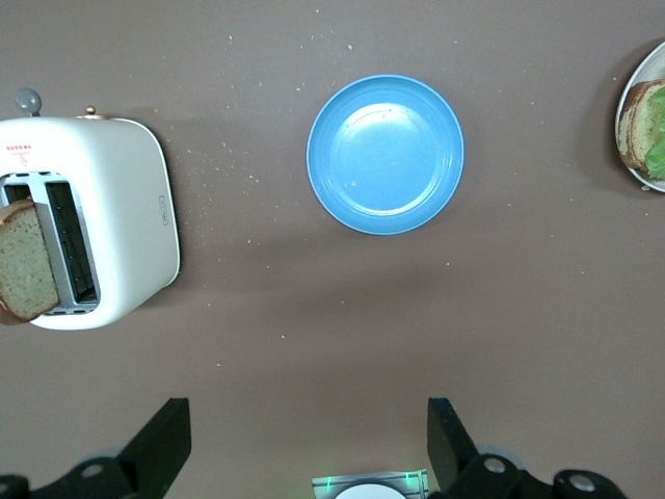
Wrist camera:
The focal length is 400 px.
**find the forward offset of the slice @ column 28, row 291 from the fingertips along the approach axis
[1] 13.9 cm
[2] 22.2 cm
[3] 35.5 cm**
2

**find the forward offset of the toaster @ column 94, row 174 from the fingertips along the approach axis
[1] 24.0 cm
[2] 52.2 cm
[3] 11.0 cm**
1

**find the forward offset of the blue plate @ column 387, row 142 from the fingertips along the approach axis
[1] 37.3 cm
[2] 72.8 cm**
1

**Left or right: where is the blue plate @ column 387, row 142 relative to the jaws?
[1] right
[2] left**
1

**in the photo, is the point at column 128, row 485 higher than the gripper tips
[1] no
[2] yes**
1

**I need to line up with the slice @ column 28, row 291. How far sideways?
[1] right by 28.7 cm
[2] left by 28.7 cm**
2

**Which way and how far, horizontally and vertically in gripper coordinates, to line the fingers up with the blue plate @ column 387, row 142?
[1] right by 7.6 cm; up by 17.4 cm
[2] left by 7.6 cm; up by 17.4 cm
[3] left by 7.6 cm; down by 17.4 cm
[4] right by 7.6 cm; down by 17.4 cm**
1

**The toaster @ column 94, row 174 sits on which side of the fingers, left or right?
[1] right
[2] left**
2

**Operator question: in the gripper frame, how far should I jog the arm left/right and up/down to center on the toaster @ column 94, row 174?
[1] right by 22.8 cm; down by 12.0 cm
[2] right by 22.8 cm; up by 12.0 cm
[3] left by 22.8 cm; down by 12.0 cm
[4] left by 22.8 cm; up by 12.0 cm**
4

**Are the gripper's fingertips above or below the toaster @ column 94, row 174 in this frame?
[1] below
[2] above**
1

